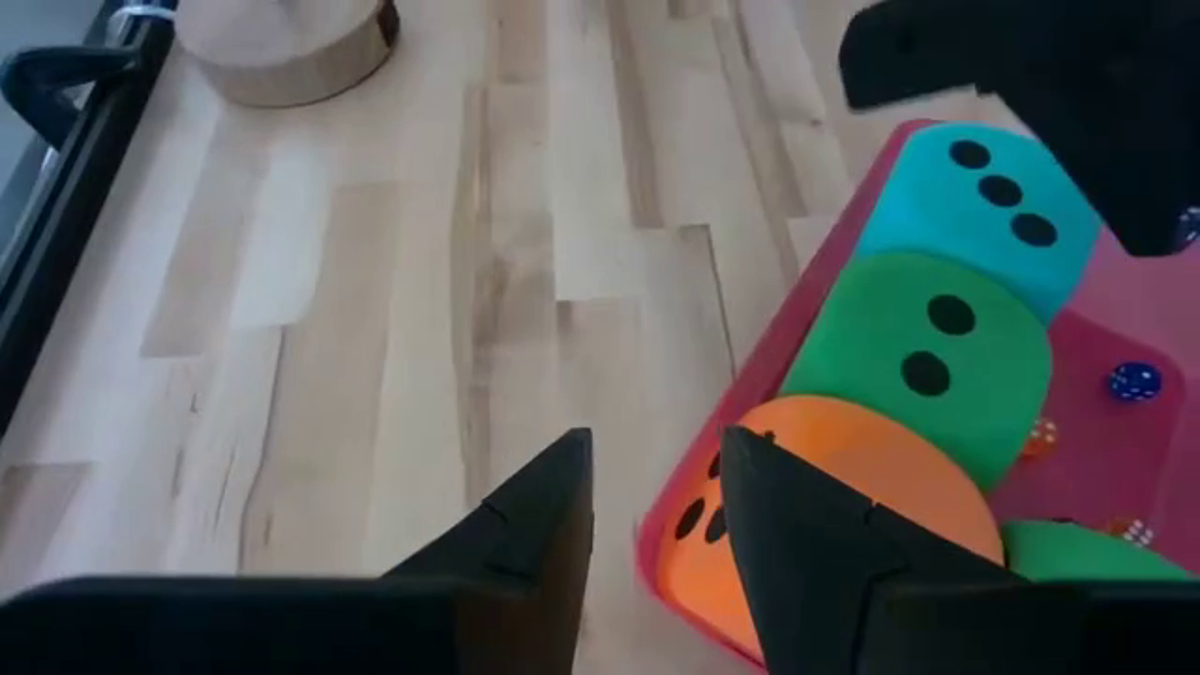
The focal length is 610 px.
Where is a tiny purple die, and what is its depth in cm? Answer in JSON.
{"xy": [1135, 381], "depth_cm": 27.8}
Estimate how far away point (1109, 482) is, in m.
0.268
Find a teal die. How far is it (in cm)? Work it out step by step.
Position in the image: (981, 205)
Edges: (889, 178), (1090, 249)
Apparent size = √((1090 − 889)² + (249 − 178)²) = 213 px
Actual size ≈ 7.9 cm
Distance = focal length × actual size / apparent size = 610 × 7.9 / 213 = 22.6 cm
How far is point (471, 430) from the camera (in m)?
0.288
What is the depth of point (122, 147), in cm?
38.2
